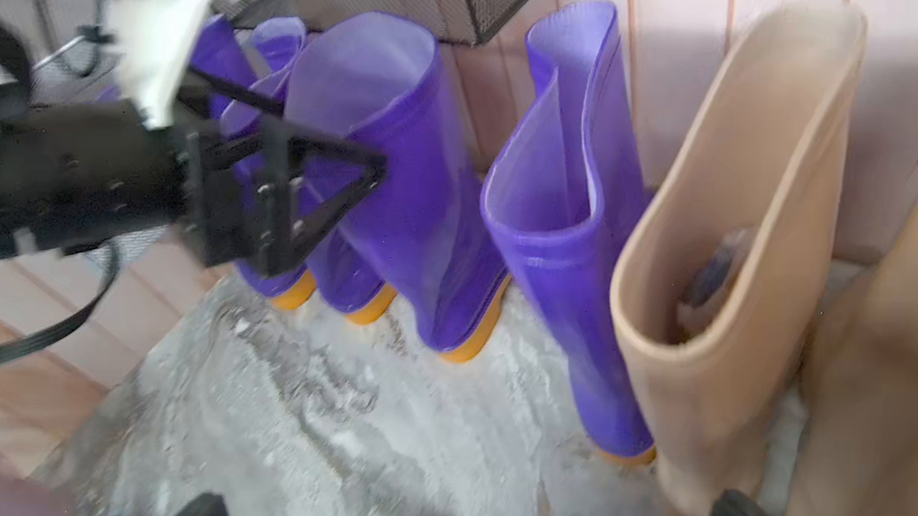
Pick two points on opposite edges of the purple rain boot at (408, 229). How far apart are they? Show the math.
True size: about 28.2 cm
Edge pixels: (343, 21), (449, 359)
Size in the image = sqrt((449 - 343)^2 + (359 - 21)^2) = 354 px
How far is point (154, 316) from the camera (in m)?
0.648
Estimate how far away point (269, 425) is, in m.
0.510
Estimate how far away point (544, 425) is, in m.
0.416
